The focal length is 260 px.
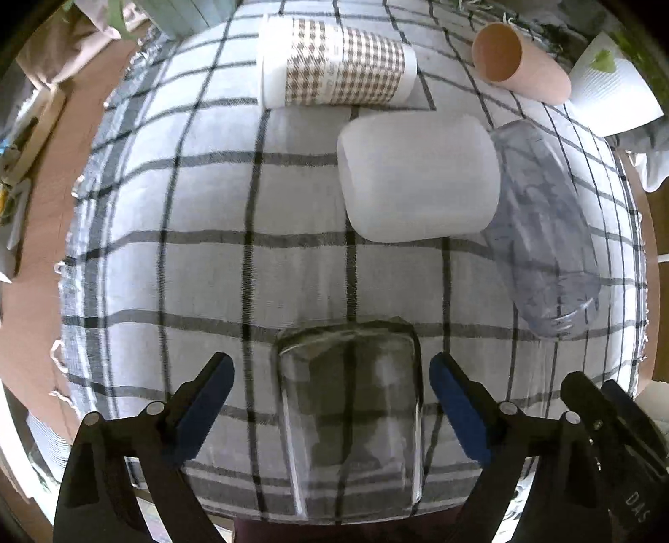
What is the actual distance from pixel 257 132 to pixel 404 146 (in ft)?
0.35

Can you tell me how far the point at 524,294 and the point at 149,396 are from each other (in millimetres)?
249

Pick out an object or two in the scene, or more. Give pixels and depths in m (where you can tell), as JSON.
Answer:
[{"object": "checked cloth", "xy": [208, 234], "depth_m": 0.142}, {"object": "pink cup", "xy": [520, 61]}, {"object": "houndstooth paper cup", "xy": [334, 61], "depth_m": 0.106}, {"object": "bluish clear cup", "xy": [545, 234]}, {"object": "white frosted cup", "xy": [419, 178], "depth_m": 0.094}, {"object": "clear square glass cup", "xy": [351, 414]}]

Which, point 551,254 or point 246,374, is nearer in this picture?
point 551,254

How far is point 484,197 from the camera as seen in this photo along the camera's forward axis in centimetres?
9.5

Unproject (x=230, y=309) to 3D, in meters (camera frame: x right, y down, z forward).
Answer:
(-0.059, 0.021, 0.138)

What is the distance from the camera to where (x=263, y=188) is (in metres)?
0.15

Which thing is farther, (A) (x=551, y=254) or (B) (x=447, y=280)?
(B) (x=447, y=280)

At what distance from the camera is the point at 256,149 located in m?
0.15

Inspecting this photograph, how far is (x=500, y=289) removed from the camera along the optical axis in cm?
14.8

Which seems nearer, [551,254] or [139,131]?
[551,254]

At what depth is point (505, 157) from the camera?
98 millimetres

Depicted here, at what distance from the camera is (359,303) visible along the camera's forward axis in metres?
0.14

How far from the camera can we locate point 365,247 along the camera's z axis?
14.6 cm

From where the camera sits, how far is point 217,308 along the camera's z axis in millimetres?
138

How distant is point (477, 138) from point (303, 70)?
0.09 meters

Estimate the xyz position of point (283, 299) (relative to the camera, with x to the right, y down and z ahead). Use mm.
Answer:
(-28, 15, 141)

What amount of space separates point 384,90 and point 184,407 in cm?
18.6
